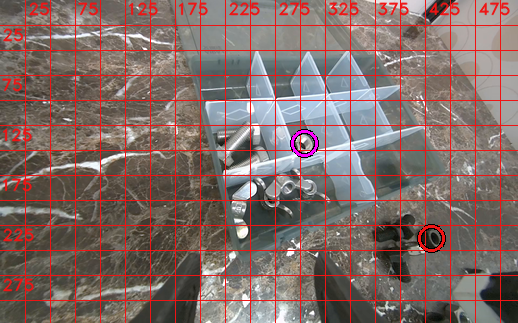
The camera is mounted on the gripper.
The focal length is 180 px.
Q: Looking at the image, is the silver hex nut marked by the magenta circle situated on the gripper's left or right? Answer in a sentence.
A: To reach the silver hex nut marked by the magenta circle, the hand has to go right.
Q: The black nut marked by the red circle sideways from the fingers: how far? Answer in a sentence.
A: The TCP must translate sideways to align with the black nut marked by the red circle, by 246 mm to the right.
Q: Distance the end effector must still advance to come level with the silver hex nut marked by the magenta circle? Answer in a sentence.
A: In the gripper's forward direction, the gap from the tips to the silver hex nut marked by the magenta circle measures 169 mm.
